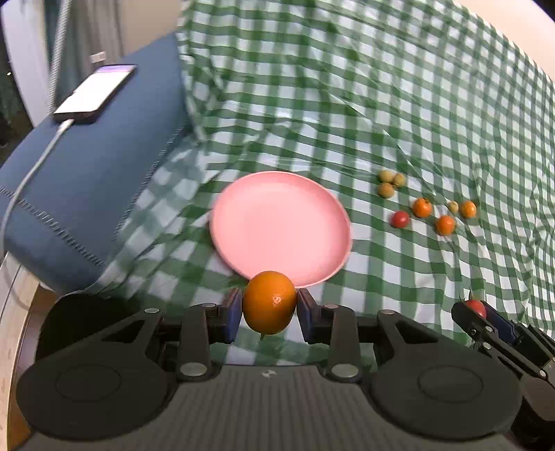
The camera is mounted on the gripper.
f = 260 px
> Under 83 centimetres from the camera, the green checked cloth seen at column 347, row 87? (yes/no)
yes
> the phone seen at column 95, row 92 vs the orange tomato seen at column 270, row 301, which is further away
phone
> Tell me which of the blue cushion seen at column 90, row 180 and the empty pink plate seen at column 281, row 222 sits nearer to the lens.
blue cushion
